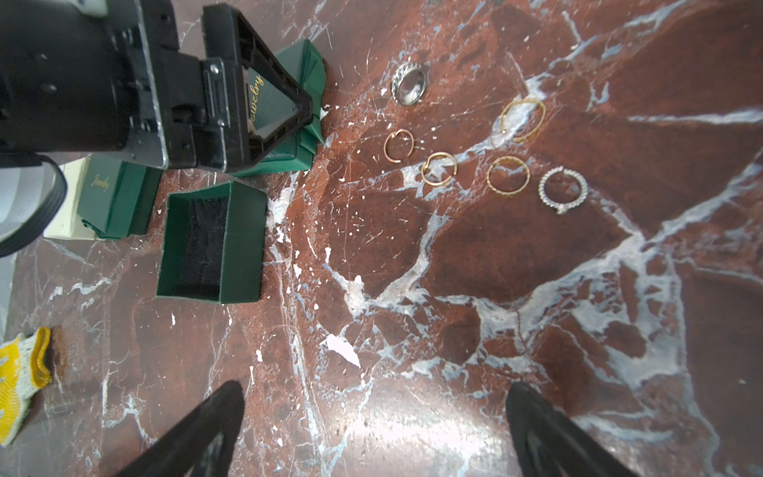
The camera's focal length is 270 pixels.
the green box at x=210, y=269 along-axis offset from fingertips ... 121mm
side offset from the gripper to the green box at x=210, y=269 ... Left by 131mm
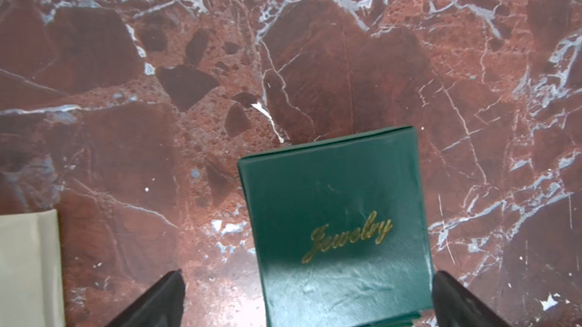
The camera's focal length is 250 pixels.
the green box at x=334, y=195 along-axis offset from fingertips ... 30mm
side offset from the gripper to the green box at x=334, y=195 ... Right by 11mm
